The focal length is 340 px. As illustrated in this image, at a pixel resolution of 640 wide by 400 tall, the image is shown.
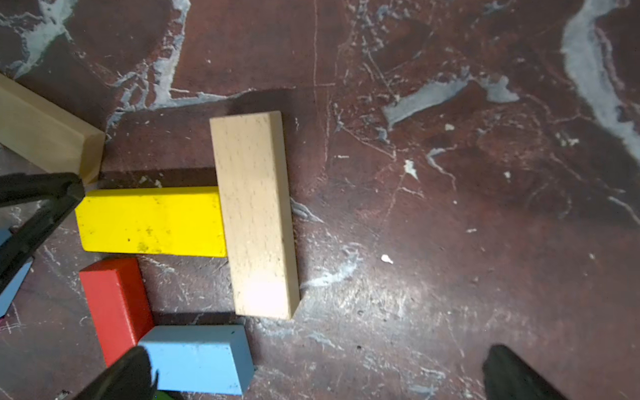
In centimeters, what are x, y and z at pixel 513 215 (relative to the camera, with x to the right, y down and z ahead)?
(7.8, 0.5, 13.8)

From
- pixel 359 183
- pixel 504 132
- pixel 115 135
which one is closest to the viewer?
pixel 504 132

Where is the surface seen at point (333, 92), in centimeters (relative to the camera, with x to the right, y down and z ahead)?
(0.6, -4.4, 14.4)

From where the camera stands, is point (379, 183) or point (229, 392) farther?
point (229, 392)

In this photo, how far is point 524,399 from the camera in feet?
0.269

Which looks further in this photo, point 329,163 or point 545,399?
point 329,163

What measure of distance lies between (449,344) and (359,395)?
0.176ft

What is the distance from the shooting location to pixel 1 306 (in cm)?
23.5

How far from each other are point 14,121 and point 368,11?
0.196m

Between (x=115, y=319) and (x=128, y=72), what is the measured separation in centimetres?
12.7

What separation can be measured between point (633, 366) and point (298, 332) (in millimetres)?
141

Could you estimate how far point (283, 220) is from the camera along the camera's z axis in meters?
0.154

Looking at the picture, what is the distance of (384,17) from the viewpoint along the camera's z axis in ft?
0.428

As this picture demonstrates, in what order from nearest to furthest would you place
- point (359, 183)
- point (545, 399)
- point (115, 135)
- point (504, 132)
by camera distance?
point (545, 399) < point (504, 132) < point (359, 183) < point (115, 135)

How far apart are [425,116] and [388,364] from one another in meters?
0.111

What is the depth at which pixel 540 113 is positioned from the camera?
12.5 cm

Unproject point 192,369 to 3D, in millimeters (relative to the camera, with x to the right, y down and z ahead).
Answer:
(-68, 83, 188)

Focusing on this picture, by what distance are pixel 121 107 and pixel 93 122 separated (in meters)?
0.023

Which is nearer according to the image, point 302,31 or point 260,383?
point 302,31

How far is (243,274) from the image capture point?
0.539ft

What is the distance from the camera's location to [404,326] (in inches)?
6.47

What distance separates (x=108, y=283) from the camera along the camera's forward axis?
0.623ft

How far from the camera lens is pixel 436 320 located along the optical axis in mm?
159
